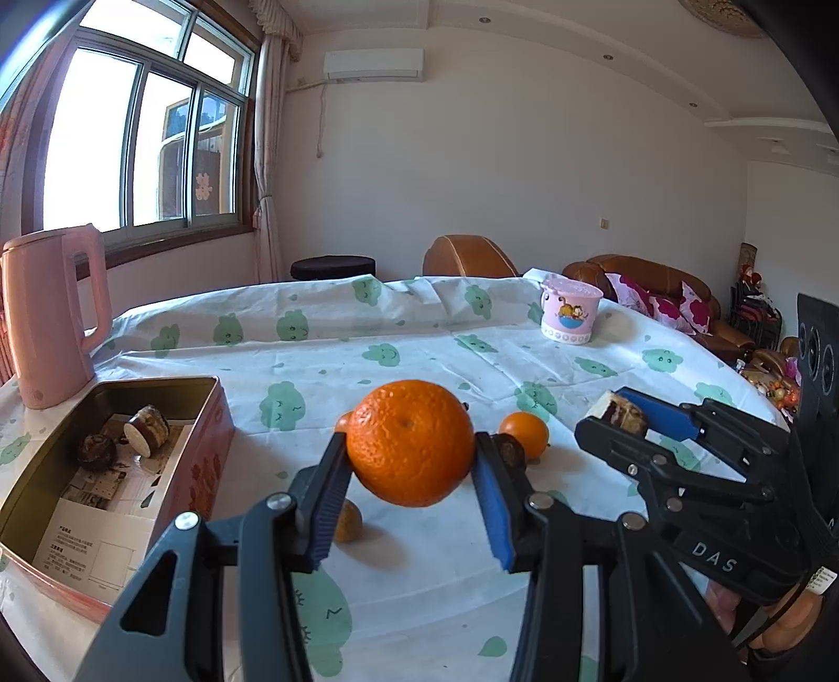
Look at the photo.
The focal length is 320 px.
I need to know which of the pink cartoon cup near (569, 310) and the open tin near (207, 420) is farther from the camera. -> pink cartoon cup
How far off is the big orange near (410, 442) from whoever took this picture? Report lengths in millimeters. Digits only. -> 98
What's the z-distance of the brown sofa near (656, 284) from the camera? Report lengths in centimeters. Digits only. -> 219.7
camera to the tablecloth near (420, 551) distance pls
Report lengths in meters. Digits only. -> 0.153
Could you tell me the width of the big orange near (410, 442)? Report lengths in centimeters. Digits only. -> 4.3
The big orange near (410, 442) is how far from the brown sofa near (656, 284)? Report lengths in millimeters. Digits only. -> 3124
